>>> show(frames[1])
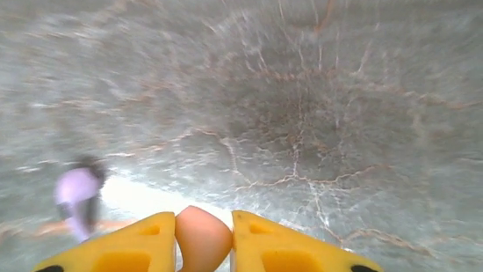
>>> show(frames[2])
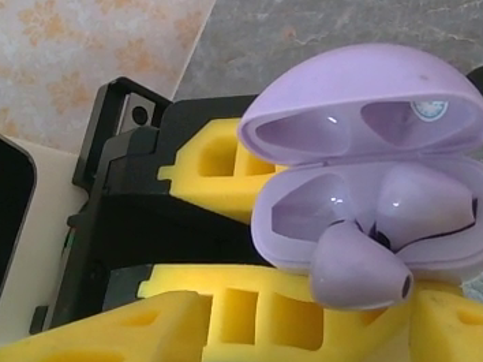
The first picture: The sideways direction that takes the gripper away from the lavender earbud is right.
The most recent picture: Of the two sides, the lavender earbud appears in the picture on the right.
